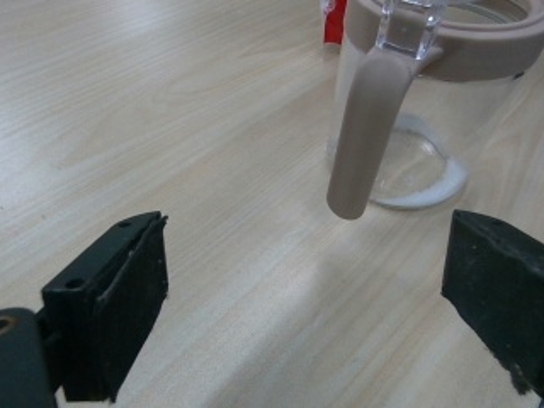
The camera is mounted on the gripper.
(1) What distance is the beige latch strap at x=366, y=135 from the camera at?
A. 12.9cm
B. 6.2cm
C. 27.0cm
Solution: A
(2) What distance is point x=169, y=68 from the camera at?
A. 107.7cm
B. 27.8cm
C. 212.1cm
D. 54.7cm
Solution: B
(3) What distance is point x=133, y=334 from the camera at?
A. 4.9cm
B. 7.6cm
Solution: B
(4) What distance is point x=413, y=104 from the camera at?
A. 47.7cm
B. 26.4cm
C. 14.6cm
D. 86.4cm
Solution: C
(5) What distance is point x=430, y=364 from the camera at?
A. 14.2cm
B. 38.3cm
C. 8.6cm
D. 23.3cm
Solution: A
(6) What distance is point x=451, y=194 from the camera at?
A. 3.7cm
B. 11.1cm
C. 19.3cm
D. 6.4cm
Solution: C
